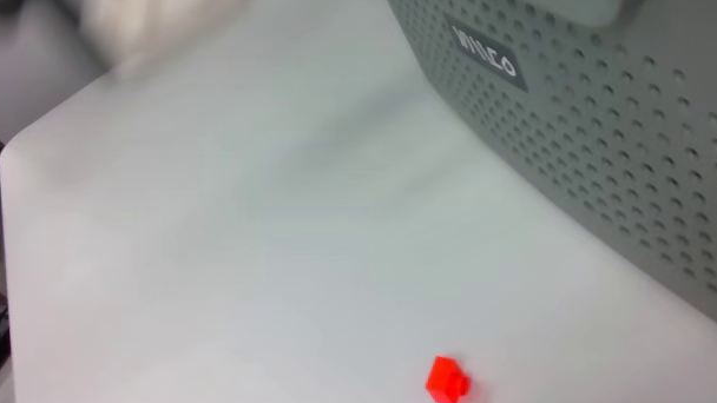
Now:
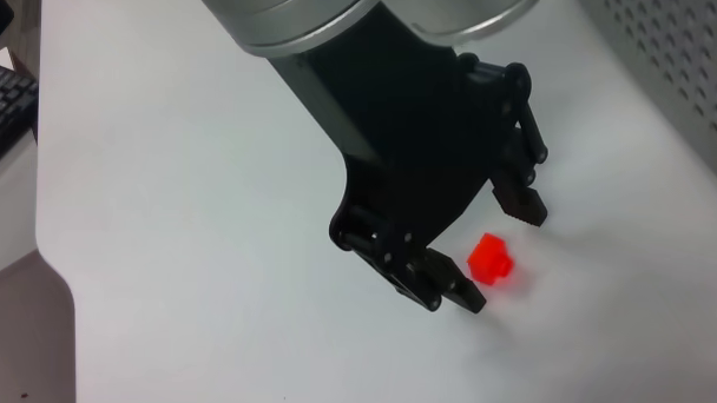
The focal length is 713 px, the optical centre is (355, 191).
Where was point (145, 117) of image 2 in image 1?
[111, 316]
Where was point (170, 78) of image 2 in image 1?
[130, 275]
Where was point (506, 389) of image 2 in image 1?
out of view
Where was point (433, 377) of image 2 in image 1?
out of view
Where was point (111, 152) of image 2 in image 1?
[83, 358]
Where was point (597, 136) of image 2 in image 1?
[518, 244]
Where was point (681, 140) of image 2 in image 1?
[590, 233]
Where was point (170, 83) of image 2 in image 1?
[131, 279]
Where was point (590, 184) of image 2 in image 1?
[521, 289]
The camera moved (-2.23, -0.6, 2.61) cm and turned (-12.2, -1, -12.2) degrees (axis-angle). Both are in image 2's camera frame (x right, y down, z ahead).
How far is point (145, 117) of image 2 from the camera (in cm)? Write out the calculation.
In image 1: (111, 316)
Lens distortion: small
Without the rotation = (111, 316) rotated by (12.2, 1, 12.2) degrees = (122, 112)
Disparity in x = 122 - 145 = -23 px
Pixels from centre = 122 - 355 = -233 px
Depth = (focal length × move right - pixels from centre × move ahead) / disparity = (713 × (-2.23) - (-233) × 2.61) / (-23) = (-1589.99 - (-608.13)) / (-23) = -981.86 / (-23) = 42.7 cm
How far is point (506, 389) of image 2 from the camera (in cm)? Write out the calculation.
In image 1: out of view, so can't triangulate
Depth by eye ≈ 27.4 cm
